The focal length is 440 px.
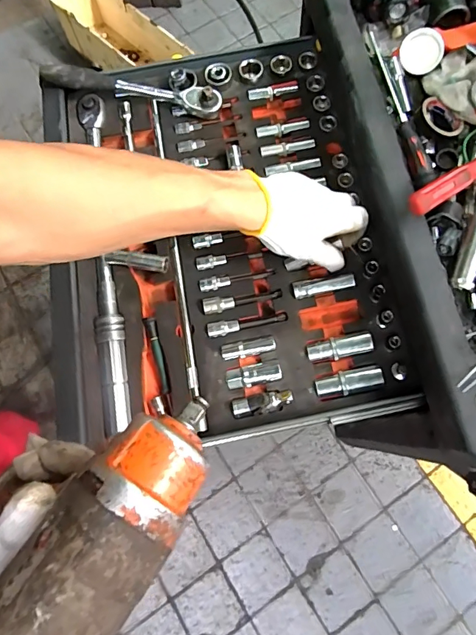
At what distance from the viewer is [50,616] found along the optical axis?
241mm

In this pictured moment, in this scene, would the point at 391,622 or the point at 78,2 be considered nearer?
the point at 391,622

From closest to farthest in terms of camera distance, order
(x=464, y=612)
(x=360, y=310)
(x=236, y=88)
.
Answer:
(x=360, y=310) → (x=236, y=88) → (x=464, y=612)

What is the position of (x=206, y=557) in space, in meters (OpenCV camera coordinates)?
(-0.081, 0.652, 1.276)

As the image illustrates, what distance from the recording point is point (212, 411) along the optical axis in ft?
1.695

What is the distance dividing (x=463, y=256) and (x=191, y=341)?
32.3 cm

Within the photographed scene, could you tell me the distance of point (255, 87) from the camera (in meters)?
0.623

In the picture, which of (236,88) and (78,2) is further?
(78,2)

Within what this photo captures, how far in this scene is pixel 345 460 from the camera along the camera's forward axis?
1303mm

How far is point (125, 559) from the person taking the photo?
25.9cm

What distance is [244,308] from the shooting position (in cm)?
55.2

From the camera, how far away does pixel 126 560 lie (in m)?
0.259

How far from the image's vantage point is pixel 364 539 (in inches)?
49.49

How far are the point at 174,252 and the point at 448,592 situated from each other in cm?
121.9

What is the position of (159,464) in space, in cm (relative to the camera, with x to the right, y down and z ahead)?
(-4.7, 8.7, 27.7)

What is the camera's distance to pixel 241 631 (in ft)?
4.034

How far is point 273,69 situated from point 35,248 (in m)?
0.485

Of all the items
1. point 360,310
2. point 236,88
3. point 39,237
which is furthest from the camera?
point 236,88

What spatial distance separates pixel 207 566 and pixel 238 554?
9.0cm

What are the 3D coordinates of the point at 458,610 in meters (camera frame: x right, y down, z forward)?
(0.588, 0.769, 1.204)

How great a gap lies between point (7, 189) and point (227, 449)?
1153mm

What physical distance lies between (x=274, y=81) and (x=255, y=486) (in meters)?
1.077

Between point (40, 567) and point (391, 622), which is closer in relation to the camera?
point (40, 567)
